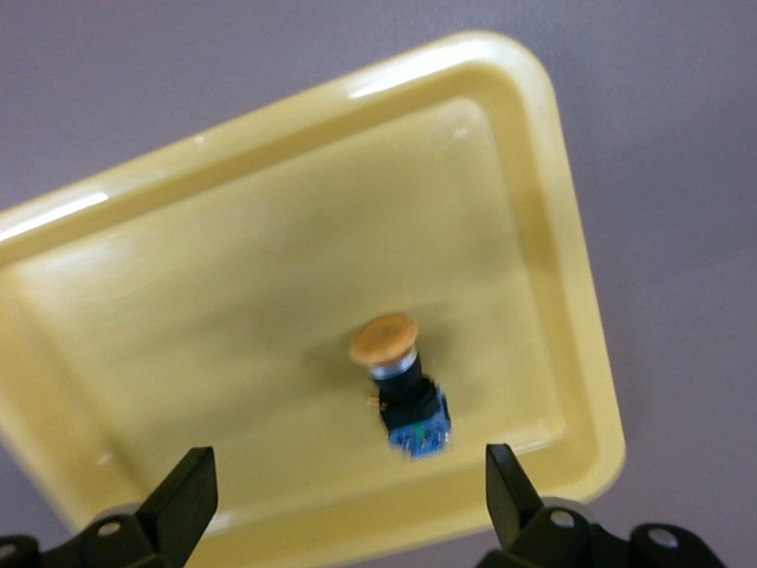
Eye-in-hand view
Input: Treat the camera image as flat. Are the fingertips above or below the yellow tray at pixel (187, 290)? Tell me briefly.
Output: In the camera image, the fingertips are below the yellow tray at pixel (187, 290).
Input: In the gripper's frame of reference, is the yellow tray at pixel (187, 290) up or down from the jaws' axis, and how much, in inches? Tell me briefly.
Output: Move 1.8 inches up.
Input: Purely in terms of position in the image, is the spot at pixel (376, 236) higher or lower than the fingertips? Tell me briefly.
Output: The spot at pixel (376, 236) is higher in the image.
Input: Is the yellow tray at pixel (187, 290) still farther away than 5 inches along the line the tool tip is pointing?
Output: No.
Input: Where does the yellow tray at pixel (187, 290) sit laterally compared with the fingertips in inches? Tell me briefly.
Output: 3.9 inches to the left, more or less.
